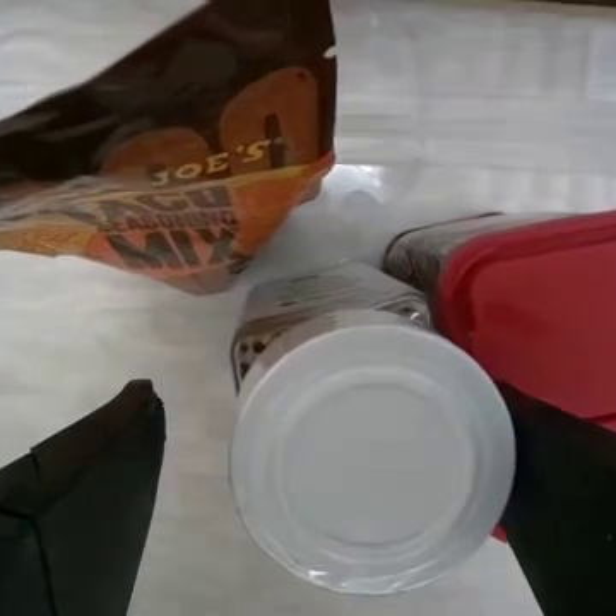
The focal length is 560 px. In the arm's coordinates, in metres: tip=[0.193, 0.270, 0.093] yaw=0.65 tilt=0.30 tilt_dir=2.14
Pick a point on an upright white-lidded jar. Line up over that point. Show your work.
Upright white-lidded jar: at (372, 445)
Spot straight below the gripper: (316, 409)
Gap right in the picture ≈ 0.006 m
Gap up in the picture ≈ 0.001 m
Picture right, in the arm's axes = (cos(yaw), sin(yaw)) = (cos(0.65), sin(0.65)) = (0.796, 0.605)
Picture up, in the arm's axes = (-sin(yaw), cos(yaw)) = (-0.605, 0.796)
Move = gap right · picture right + gap up · picture up = 0.006 · (0.796, 0.605) + 0.001 · (-0.605, 0.796) = (0.004, 0.004) m
New position = tip + move = (0.193, 0.270) + (0.004, 0.004) = (0.197, 0.274) m
Distance to move = √(0.004² + 0.004²) = 0.006 m
Lined up before moving (within 0.02 m)? 0.006 < 0.02, so yes
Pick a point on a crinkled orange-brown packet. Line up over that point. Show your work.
Crinkled orange-brown packet: at (124, 171)
Spot straight below the gripper: (316, 409)
Gap right in the picture ≈ -0.031 m
Gap up in the picture ≈ 0.041 m
Picture right, in the arm's axes = (cos(yaw), sin(yaw)) = (cos(0.65), sin(0.65)) = (0.796, 0.605)
Picture up, in the arm's axes = (-sin(yaw), cos(yaw)) = (-0.605, 0.796)
Move = gap right · picture right + gap up · picture up = -0.031 · (0.796, 0.605) + 0.041 · (-0.605, 0.796) = (-0.049, 0.014) m
New position = tip + move = (0.193, 0.270) + (-0.049, 0.014) = (0.144, 0.284) m
Distance to move = √((-0.049)² + 0.014²) = 0.051 m
Lined up before moving (within 0.02 m)? 0.051 ≥ 0.02, so no
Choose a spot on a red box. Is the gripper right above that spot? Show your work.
Red box: at (577, 317)
Spot straight below the gripper: (316, 409)
Gap right in the picture ≈ 0.051 m
Gap up in the picture ≈ 0.018 m
Picture right, in the arm's axes = (cos(yaw), sin(yaw)) = (cos(0.65), sin(0.65)) = (0.796, 0.605)
Picture up, in the arm's axes = (-sin(yaw), cos(yaw)) = (-0.605, 0.796)
Move = gap right · picture right + gap up · picture up = 0.051 · (0.796, 0.605) + 0.018 · (-0.605, 0.796) = (0.030, 0.045) m
New position = tip + move = (0.193, 0.270) + (0.030, 0.045) = (0.223, 0.315) m
Distance to move = √(0.030² + 0.045²) = 0.054 m
Lined up (within 0.02 m)? 0.054 ≥ 0.02, so no
